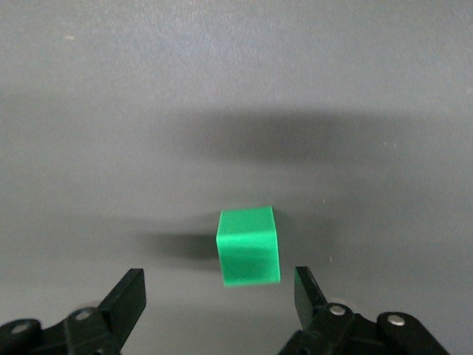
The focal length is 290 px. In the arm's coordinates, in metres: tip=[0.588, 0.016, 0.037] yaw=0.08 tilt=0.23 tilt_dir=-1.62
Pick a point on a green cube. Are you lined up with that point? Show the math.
Green cube: at (250, 245)
Going straight down, the gripper lands at: (222, 279)
Error right in the picture ~ 0.017 m
Error up in the picture ~ 0.024 m
Picture right, in the arm's axes = (cos(yaw), sin(yaw)) = (cos(0.08), sin(0.08)) = (0.997, 0.080)
Picture up, in the arm's axes = (-sin(yaw), cos(yaw)) = (-0.080, 0.997)
Move = error right * picture right + error up * picture up = 0.017 * (0.997, 0.080) + 0.024 * (-0.080, 0.997) = (0.015, 0.025) m
New position = tip + move = (0.588, 0.016) + (0.015, 0.025) = (0.603, 0.041) m
Length of the move = sqrt(0.015**2 + 0.025**2) = 0.029 m
Lined up (within 0.02 m)? 0.029 >= 0.02, so no
